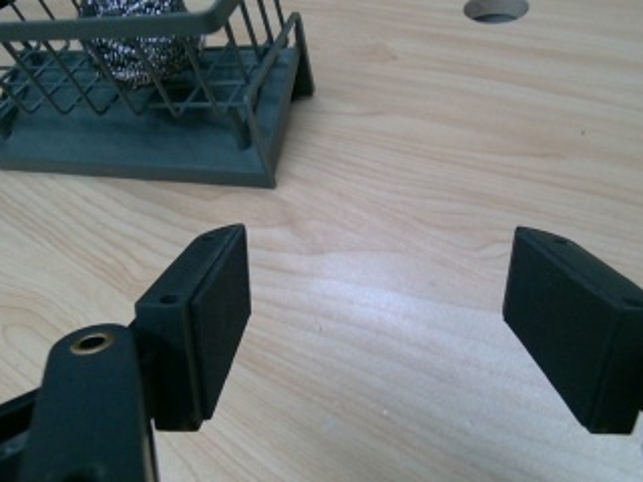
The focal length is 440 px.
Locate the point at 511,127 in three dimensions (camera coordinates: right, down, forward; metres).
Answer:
(0.114, -0.068, 0.257)

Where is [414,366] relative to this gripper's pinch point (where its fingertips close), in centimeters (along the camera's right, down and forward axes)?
(2.6, 4.8, 7.5)

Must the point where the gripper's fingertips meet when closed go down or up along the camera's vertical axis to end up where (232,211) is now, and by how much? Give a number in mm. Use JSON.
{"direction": "up", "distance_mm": 23}

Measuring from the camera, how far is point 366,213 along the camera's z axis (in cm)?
23.8

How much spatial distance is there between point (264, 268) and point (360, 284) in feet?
0.171

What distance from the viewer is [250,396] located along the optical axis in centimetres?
19.5

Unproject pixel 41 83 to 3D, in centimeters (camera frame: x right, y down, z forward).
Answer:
(-20.2, -11.4, 32.3)

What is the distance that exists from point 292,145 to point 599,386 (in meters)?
0.240

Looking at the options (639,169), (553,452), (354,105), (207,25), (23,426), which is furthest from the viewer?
(354,105)

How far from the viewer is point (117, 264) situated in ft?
0.826

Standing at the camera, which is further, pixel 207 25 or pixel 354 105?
pixel 354 105

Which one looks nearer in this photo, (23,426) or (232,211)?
(23,426)

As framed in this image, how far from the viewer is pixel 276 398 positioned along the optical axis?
0.630 ft

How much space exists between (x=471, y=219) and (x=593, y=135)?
0.311ft

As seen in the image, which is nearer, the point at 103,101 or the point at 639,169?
the point at 639,169

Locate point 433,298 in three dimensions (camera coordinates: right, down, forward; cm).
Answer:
(5.2, 2.7, 20.2)

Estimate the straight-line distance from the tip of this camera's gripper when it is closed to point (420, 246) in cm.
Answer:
11.4

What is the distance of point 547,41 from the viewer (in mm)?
303

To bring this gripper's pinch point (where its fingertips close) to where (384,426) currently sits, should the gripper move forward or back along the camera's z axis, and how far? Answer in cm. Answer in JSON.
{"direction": "forward", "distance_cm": 6.4}

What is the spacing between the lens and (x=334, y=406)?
18.5cm

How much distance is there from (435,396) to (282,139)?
17.5cm

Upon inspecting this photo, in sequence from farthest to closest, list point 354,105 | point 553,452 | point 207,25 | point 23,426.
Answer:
1. point 354,105
2. point 207,25
3. point 553,452
4. point 23,426

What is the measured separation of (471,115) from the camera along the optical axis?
0.884 feet

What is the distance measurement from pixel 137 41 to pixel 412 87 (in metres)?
0.172

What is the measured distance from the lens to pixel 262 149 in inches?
9.88

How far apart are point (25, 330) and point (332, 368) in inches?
6.61

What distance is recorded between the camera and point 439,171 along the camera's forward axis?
0.246 m
